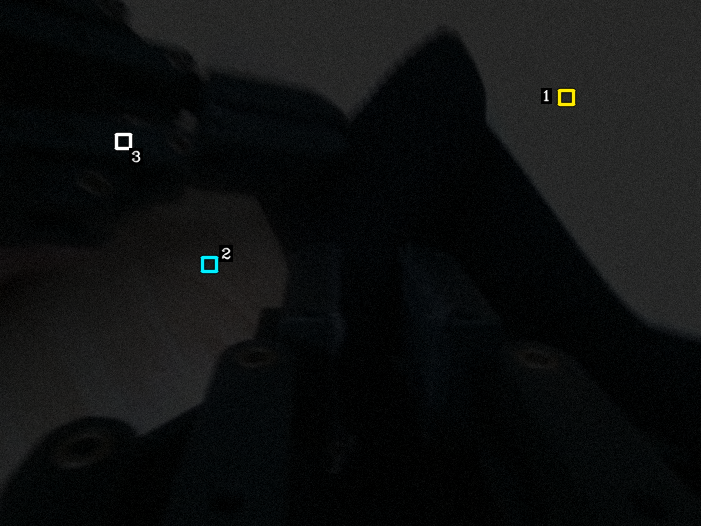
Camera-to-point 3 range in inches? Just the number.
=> 4.0
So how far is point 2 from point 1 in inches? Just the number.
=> 4.9
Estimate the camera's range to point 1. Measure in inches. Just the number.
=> 5.8
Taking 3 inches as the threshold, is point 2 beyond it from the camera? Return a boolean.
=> True
